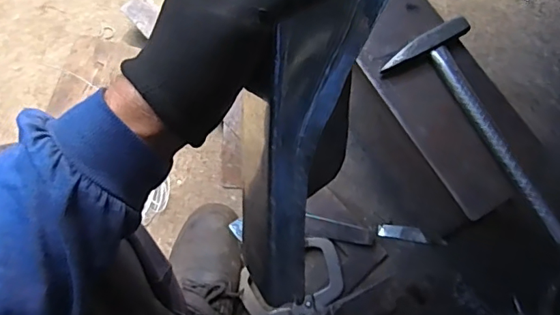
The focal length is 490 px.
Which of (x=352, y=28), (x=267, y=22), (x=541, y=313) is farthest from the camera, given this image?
(x=541, y=313)

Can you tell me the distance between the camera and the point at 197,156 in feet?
2.768

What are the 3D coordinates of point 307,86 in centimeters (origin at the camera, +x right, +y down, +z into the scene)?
(1.7, -4.5, 30.2)

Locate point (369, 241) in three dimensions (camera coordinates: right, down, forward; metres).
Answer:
(0.143, 0.131, 0.785)

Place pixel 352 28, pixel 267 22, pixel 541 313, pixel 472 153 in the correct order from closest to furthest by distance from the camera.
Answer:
pixel 267 22 < pixel 352 28 < pixel 472 153 < pixel 541 313

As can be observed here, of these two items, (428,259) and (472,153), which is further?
(428,259)

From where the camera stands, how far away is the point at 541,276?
742mm

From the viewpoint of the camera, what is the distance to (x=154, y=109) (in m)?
0.266

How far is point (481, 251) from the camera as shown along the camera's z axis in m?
0.777

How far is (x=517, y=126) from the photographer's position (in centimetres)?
55.5

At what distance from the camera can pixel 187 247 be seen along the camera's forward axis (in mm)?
747

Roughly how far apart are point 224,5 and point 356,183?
0.599 metres

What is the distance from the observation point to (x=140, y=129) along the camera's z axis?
271 mm

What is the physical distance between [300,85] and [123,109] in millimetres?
105

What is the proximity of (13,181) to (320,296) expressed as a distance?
23.10 inches

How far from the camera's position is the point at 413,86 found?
1.893 feet

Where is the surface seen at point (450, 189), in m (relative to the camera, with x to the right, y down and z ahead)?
(0.197, 0.035, 0.560)

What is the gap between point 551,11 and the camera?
2.799ft

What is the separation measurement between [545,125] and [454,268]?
289mm

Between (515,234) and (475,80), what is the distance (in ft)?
1.042

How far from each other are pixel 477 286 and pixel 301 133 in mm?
582

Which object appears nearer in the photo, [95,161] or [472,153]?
[95,161]

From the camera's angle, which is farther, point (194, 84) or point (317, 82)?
point (317, 82)
